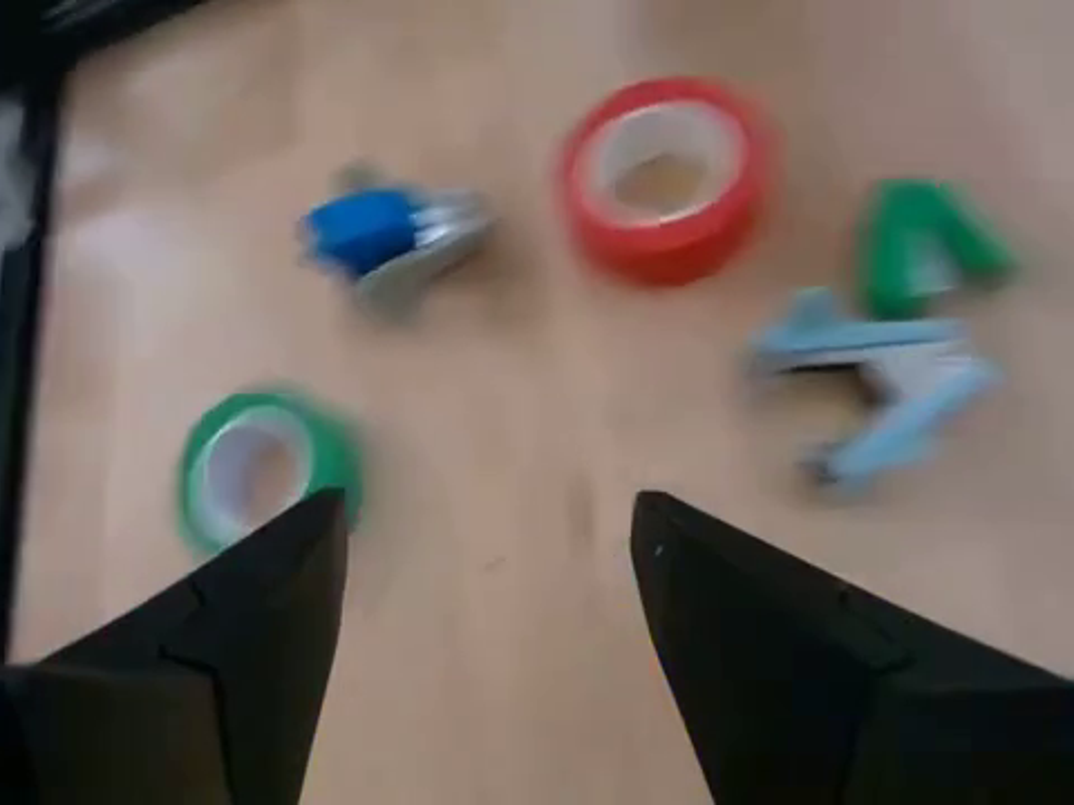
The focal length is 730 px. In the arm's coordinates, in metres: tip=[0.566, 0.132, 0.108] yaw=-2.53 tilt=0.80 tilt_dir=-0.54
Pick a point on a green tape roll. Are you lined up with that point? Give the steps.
Green tape roll: pixel (262, 421)
Spot straight below the gripper: (618, 595)
Offset right in the picture ≈ -0.108 m
Offset up in the picture ≈ 0.057 m
Picture right, in the arm's axes = (cos(yaw), sin(yaw)) = (cos(-2.53), sin(-2.53)) = (-0.819, -0.574)
Picture up, in the arm's axes = (-sin(yaw), cos(yaw)) = (0.574, -0.819)
Move = offset right × picture right + offset up × picture up = -0.108 × (-0.819, -0.574) + 0.057 × (0.574, -0.819) = (0.121, 0.015) m
New position = tip + move = (0.566, 0.132) + (0.121, 0.015) = (0.687, 0.147) m
Distance to move = √(0.121² + 0.015²) = 0.122 m
Lined up (within 0.02 m)? 0.122 ≥ 0.02, so no
